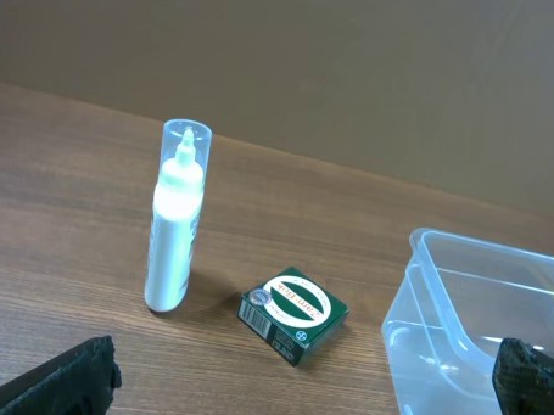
The small green box width? Answer in a sentence.
Answer: A gripper closing on the small green box needs an opening of about 6.5 cm.
